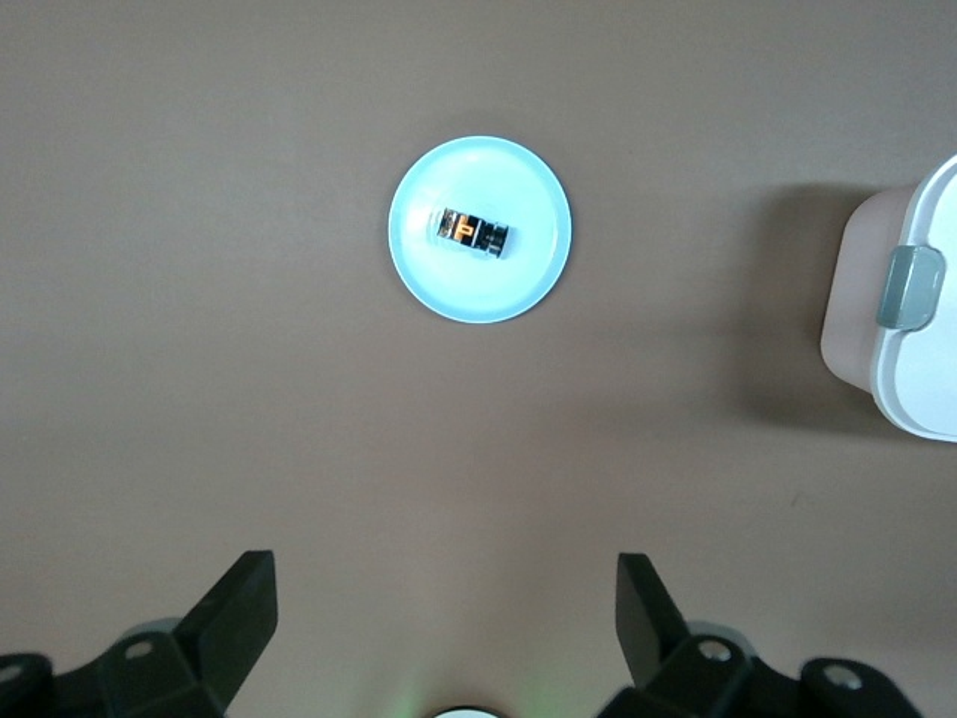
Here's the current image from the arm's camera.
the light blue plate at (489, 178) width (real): 18.4 cm
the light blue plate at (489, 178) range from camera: 58.8 cm
